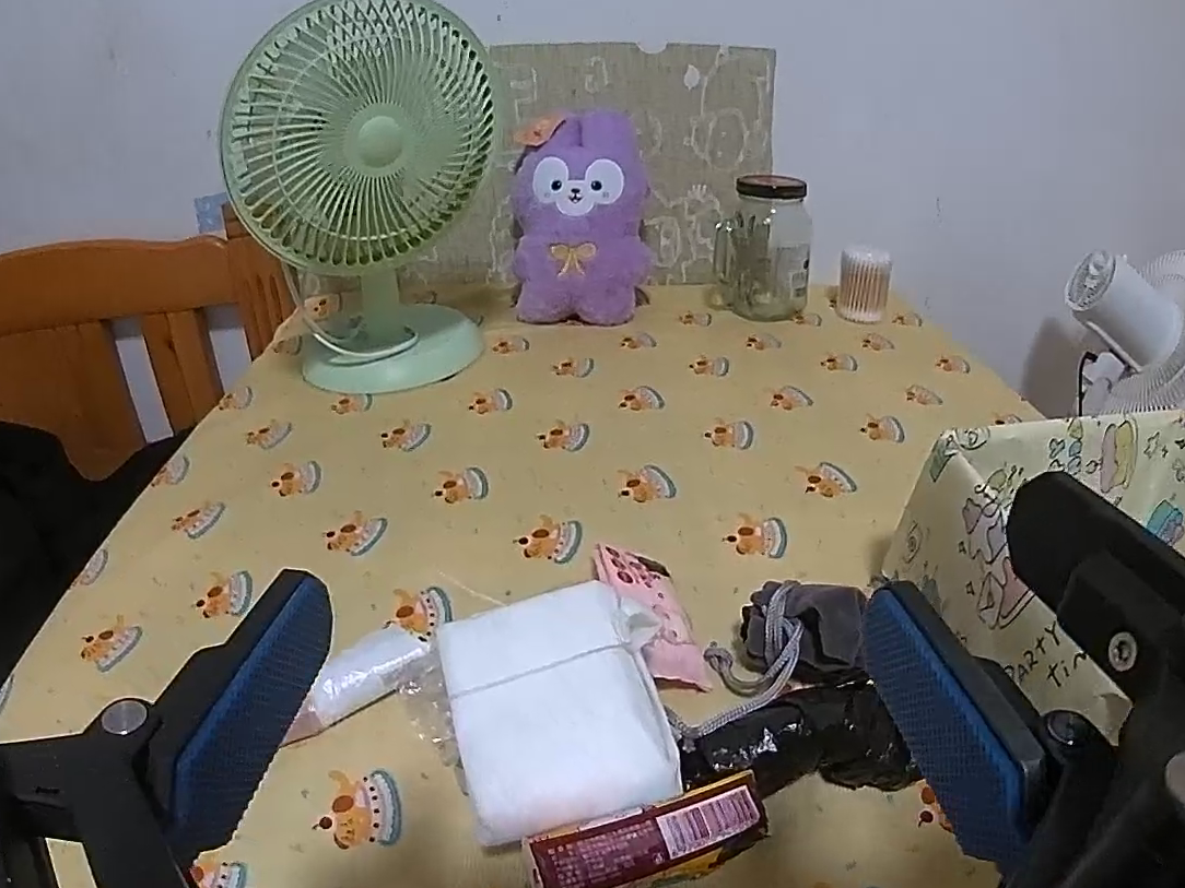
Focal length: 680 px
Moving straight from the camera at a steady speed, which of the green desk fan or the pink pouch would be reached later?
the green desk fan
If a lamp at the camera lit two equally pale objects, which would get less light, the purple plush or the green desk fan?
the purple plush
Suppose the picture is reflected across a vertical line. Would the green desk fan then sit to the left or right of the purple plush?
right
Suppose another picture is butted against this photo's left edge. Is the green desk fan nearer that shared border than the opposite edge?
yes
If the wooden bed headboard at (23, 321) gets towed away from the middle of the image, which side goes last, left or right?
right
